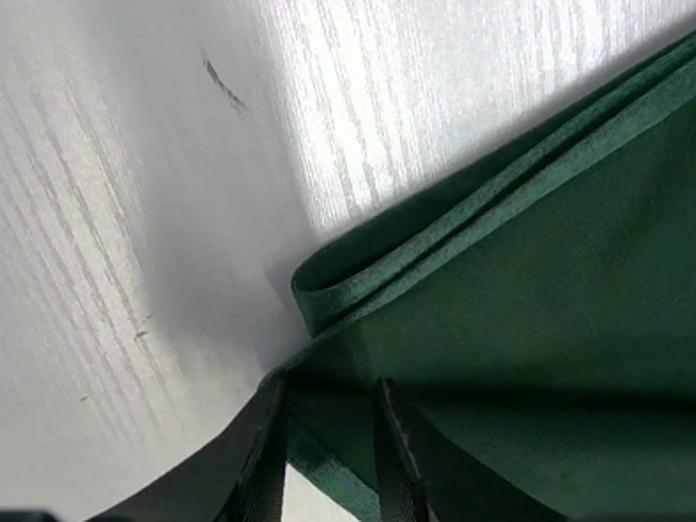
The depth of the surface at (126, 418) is 0.156 m.
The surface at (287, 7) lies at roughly 0.129 m from the camera.
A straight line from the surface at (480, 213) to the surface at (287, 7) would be 0.056 m long.
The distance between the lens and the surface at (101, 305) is 0.144 m.
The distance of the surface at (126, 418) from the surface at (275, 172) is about 0.066 m.
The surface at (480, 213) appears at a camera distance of 0.147 m.
